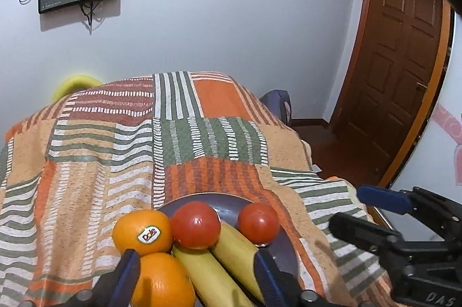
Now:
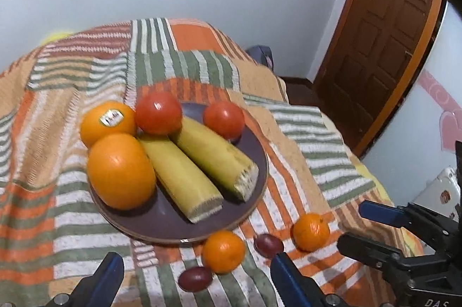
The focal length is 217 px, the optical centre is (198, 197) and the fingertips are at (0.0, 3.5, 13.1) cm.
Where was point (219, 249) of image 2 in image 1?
out of view
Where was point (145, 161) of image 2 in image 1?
[185, 285]
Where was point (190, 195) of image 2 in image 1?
out of view
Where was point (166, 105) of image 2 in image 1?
[204, 220]
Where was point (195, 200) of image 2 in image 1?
out of view
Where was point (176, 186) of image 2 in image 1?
[214, 302]
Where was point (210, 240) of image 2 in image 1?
out of view
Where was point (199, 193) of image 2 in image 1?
out of view
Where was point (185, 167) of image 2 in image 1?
[222, 283]
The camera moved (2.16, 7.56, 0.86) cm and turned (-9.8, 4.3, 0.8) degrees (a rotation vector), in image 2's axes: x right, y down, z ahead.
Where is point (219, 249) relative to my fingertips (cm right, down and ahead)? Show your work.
Same point in image 1: out of view, so can't triangulate
Estimated depth ~ 15.9 cm
Right of the camera = (x - centre x) * depth / focal length = (219 - 198) * 15.9 / 217 = 1.5 cm
Down from the camera = (y - centre y) * depth / focal length = (249 - 197) * 15.9 / 217 = 3.8 cm
From the fingertips = (right, down, depth) - fingertips = (1.5, 3.8, 15.9) - (0.0, 3.5, 13.1) = (1.5, 0.3, 2.8) cm
Between the fingers? no
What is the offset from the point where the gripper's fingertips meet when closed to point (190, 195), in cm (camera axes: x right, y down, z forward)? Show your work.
Same point in image 1: out of view, so can't triangulate
Estimated depth ~ 17.8 cm
Right of the camera = (x - centre x) * depth / focal length = (190 - 198) * 17.8 / 217 = -0.7 cm
Down from the camera = (y - centre y) * depth / focal length = (195 - 197) * 17.8 / 217 = -0.2 cm
From the fingertips = (right, down, depth) - fingertips = (-0.7, -0.2, 17.8) - (0.0, 3.5, 13.1) = (-0.7, -3.7, 4.7) cm
Between the fingers? no
